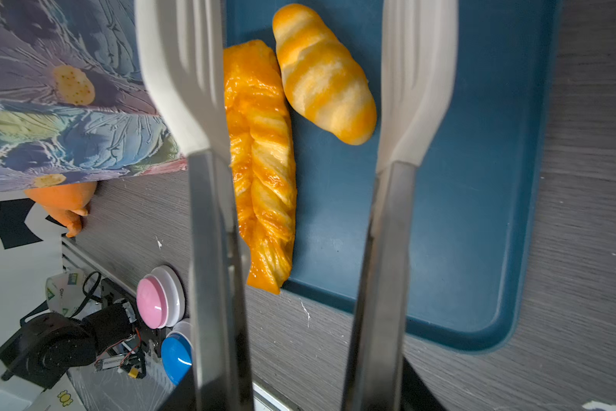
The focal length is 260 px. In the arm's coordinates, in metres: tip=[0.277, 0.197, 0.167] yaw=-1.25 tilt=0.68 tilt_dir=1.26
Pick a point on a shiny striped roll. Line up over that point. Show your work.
Shiny striped roll: pixel (322, 76)
Going straight down, the gripper lands at: (393, 232)
Gap right in the image: about -0.047 m
Gap up in the image: about 0.117 m
Image right, in the arm's axes = (cos(yaw), sin(yaw)) = (cos(-1.25), sin(-1.25)) = (0.315, -0.949)
Image up, in the arm's axes = (-sin(yaw), cos(yaw)) = (0.949, 0.315)
Move = gap right * image right + gap up * image up = -0.047 * (0.315, -0.949) + 0.117 * (0.949, 0.315) = (0.096, 0.081) m
Target = tip + move = (0.277, 0.197) + (0.096, 0.081) = (0.373, 0.278) m
Distance to move = sqrt(0.096^2 + 0.081^2) = 0.126 m
Lined up before the move (within 0.02 m)? 0.126 >= 0.02, so no
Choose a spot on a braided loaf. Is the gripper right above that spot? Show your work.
Braided loaf: pixel (264, 156)
Going straight down, the gripper lands at: (393, 232)
Gap right in the image: about -0.103 m
Gap up in the image: about 0.060 m
Image right, in the arm's axes = (cos(yaw), sin(yaw)) = (cos(-1.25), sin(-1.25)) = (0.315, -0.949)
Image up, in the arm's axes = (-sin(yaw), cos(yaw)) = (0.949, 0.315)
Move = gap right * image right + gap up * image up = -0.103 * (0.315, -0.949) + 0.060 * (0.949, 0.315) = (0.024, 0.117) m
Target = tip + move = (0.277, 0.197) + (0.024, 0.117) = (0.301, 0.314) m
Distance to move = sqrt(0.024^2 + 0.117^2) = 0.119 m
Lined up (within 0.02 m)? 0.119 >= 0.02, so no
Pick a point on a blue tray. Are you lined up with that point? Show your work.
Blue tray: pixel (468, 208)
Going straight down, the gripper lands at: (393, 232)
Gap right in the image: about 0.052 m
Gap up in the image: about 0.024 m
Image right, in the arm's axes = (cos(yaw), sin(yaw)) = (cos(-1.25), sin(-1.25)) = (0.315, -0.949)
Image up, in the arm's axes = (-sin(yaw), cos(yaw)) = (0.949, 0.315)
Move = gap right * image right + gap up * image up = 0.052 * (0.315, -0.949) + 0.024 * (0.949, 0.315) = (0.039, -0.042) m
Target = tip + move = (0.277, 0.197) + (0.039, -0.042) = (0.316, 0.155) m
Distance to move = sqrt(0.039^2 + (-0.042)^2) = 0.057 m
Lined up (within 0.02 m)? 0.057 >= 0.02, so no
